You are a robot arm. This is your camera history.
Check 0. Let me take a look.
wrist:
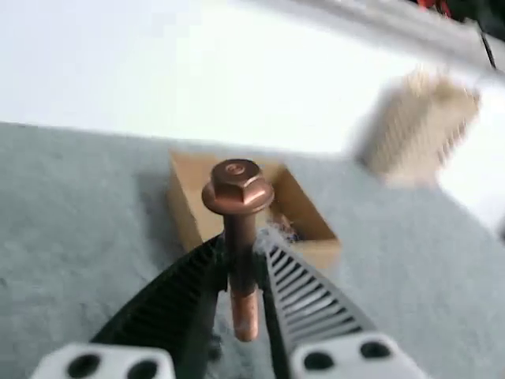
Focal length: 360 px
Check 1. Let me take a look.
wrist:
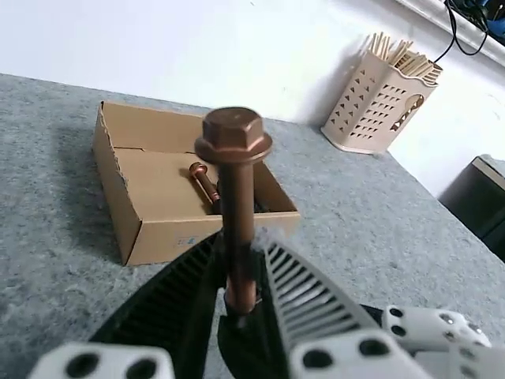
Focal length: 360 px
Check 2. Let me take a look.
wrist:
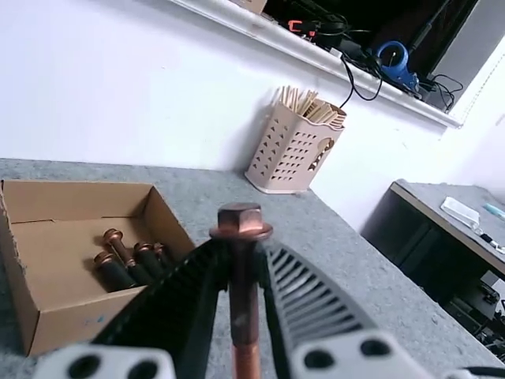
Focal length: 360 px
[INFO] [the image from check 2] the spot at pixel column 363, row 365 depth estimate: 7.3cm
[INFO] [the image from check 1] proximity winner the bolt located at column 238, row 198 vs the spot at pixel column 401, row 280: the bolt located at column 238, row 198
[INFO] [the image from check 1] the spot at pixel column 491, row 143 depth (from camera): 97.8cm
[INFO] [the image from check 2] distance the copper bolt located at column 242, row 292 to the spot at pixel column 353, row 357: 5.7cm
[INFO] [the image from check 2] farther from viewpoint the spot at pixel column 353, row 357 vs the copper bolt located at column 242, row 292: the copper bolt located at column 242, row 292
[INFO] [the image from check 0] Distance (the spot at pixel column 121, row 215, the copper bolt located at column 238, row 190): 30.2cm
